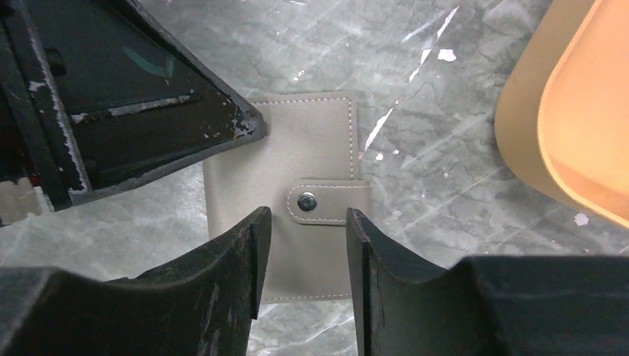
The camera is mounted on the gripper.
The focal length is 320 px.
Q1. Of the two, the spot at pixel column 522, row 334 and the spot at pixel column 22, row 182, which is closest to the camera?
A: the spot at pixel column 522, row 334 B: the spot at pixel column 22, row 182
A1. A

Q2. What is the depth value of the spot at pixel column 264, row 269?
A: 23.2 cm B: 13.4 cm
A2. B

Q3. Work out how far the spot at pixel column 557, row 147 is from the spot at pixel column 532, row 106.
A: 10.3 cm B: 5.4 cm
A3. B

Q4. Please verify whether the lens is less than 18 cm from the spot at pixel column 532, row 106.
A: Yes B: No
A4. A

